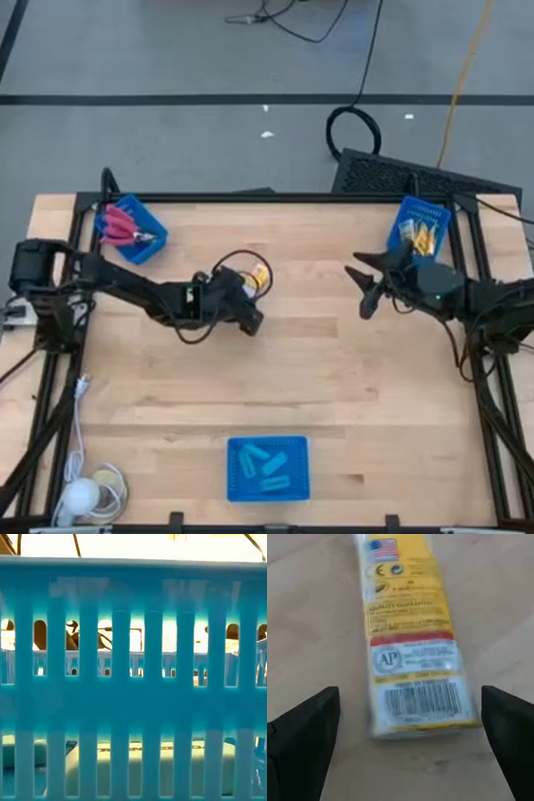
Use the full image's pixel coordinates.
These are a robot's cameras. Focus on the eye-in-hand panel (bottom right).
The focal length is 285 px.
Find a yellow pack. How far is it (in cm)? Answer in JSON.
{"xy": [411, 629], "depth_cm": 10.1}
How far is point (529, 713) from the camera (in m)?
0.079
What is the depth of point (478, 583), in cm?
13.2
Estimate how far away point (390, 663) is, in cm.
9.6
